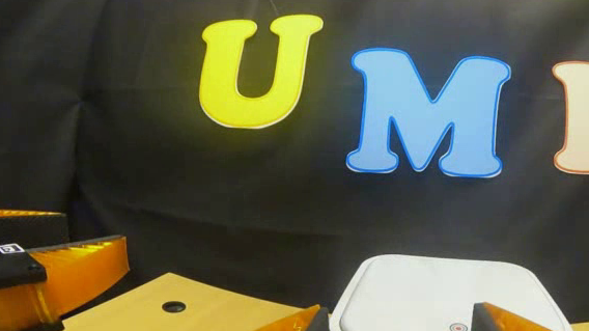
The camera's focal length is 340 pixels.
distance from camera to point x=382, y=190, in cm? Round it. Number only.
65

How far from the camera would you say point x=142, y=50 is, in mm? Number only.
756

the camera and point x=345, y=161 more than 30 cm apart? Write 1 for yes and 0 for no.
1

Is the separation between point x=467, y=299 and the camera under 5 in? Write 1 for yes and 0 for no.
0

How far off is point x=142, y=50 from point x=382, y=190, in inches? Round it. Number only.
28

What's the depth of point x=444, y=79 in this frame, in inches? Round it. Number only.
24

